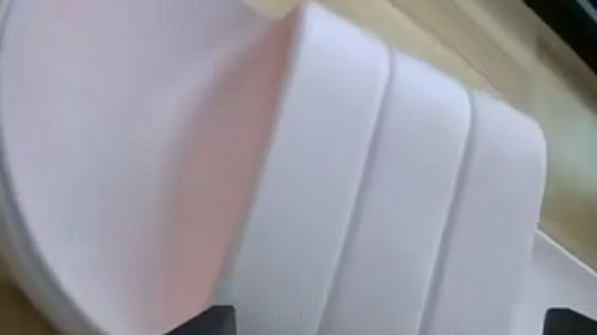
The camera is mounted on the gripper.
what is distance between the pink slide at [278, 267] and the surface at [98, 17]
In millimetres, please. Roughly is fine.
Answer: 74 mm
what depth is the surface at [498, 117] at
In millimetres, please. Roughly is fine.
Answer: 148 mm
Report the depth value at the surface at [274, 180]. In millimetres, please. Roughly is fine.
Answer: 123 mm
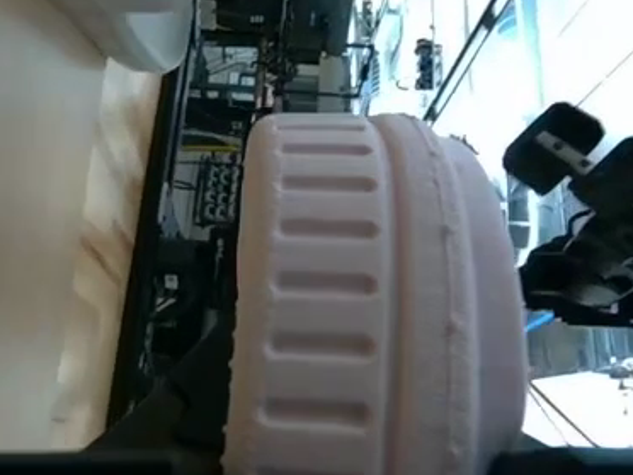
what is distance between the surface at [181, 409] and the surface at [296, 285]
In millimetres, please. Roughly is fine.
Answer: 21 mm
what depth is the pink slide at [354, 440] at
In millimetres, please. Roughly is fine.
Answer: 58 mm
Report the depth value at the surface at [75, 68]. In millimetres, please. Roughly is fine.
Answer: 248 mm
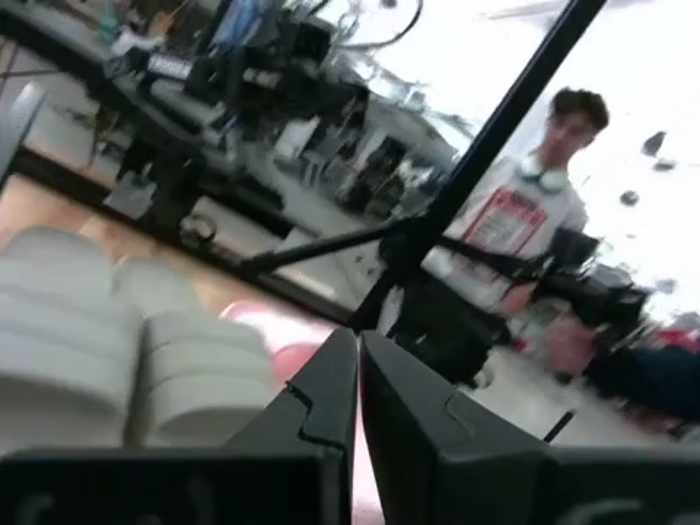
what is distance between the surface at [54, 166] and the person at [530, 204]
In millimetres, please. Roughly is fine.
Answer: 1335 mm
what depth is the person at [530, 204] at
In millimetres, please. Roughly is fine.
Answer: 1538 mm
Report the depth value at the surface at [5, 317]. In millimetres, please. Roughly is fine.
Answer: 209 mm
